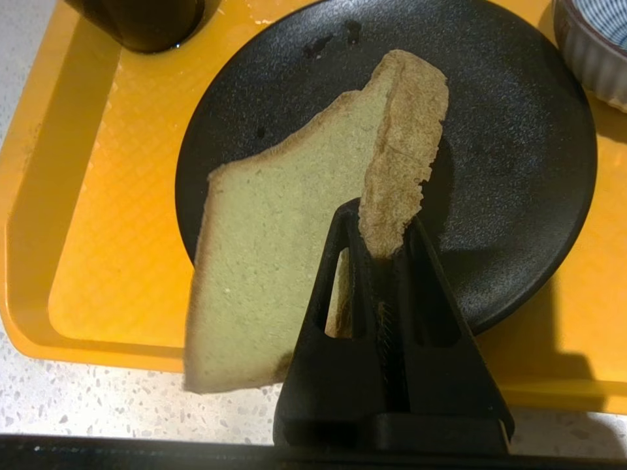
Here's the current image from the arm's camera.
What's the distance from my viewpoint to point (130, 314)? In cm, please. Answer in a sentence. The distance from the camera to point (130, 314) is 21.8 cm.
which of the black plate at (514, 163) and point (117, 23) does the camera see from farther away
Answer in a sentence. Of the black plate at (514, 163) and point (117, 23), the camera is farther from point (117, 23).
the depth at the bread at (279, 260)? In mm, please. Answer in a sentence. Relative to the camera, the bread at (279, 260) sits at a depth of 156 mm.
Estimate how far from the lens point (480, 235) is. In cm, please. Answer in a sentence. The distance from the camera to point (480, 235) is 17.4 cm.
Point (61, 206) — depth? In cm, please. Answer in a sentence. Seen from the camera, point (61, 206) lies at a depth of 24.6 cm.
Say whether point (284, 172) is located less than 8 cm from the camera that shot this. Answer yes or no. No
